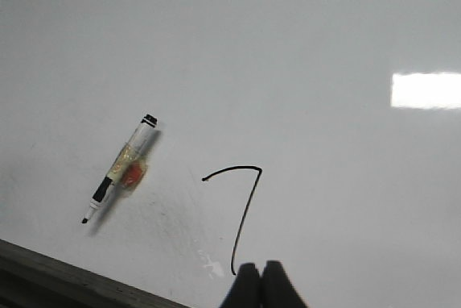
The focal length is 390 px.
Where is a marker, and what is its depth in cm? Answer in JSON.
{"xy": [143, 132], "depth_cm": 42.5}
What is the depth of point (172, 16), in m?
0.48
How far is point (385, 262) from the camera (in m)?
0.31
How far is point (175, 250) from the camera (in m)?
0.40
